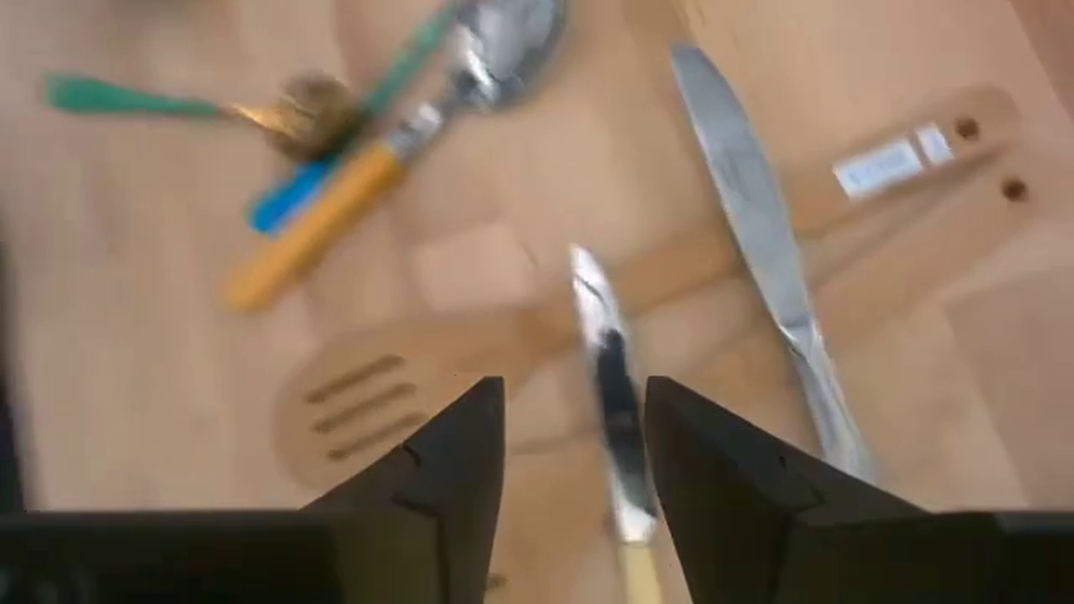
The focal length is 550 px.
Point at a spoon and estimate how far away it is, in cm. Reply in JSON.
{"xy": [509, 31], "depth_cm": 20.8}
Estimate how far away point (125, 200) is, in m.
0.252
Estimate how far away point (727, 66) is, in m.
0.213
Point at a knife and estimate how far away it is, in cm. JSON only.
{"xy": [750, 195], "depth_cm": 19.2}
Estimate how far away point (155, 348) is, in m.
0.241
